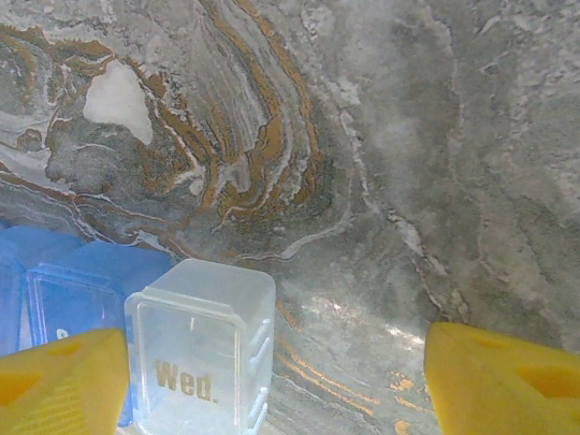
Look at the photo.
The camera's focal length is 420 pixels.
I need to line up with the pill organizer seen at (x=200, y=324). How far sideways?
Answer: 1.6 cm left.
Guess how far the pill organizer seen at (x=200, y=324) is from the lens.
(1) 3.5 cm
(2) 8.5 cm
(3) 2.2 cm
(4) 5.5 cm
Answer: (2) 8.5 cm
